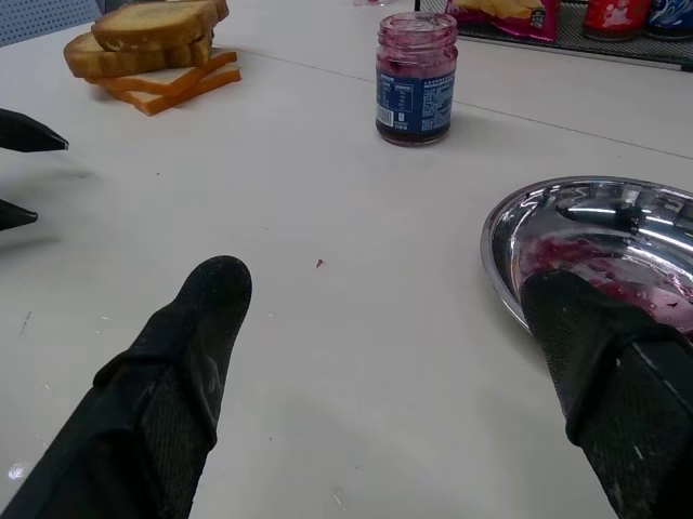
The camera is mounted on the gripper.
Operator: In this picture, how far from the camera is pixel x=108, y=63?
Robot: 39.0 centimetres
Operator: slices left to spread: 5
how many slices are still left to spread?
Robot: There are 5 slices left to spread.
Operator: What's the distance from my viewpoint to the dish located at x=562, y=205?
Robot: 23.1 centimetres
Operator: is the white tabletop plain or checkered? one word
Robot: Plain
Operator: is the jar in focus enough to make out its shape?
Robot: Yes, the jar's shape is clear enough to make out.
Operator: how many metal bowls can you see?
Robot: just one
